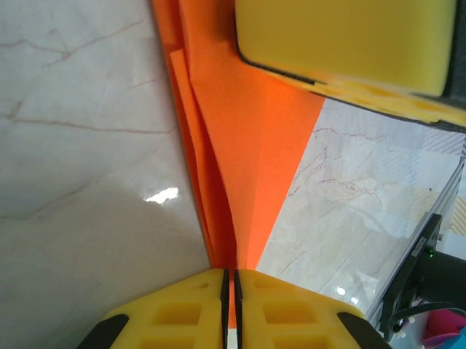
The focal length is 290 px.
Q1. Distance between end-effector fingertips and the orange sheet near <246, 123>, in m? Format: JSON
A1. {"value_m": 0.051}

